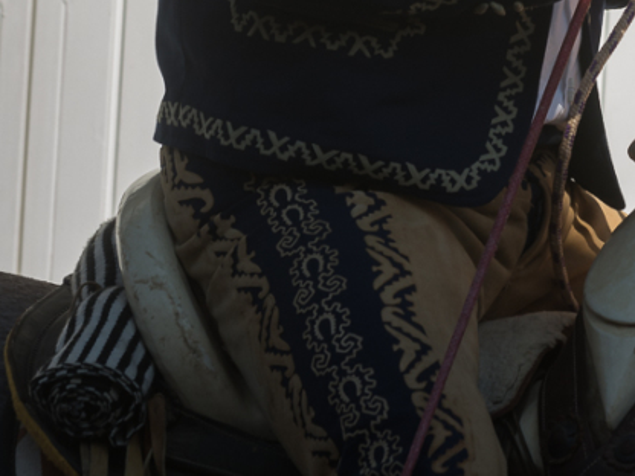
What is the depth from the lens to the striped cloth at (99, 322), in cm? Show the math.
Edge pixels: (115, 220), (46, 415)
Actual size parallel to the image plane ≈ 16.3 cm
Size in pixels = √((115 - 46)² + (415 - 220)²) = 207 px
Focal length ≈ 6200 px
Depth = focal length · actual size / size in pixels = 6200 · 16.3 / 207 = 488.2 cm
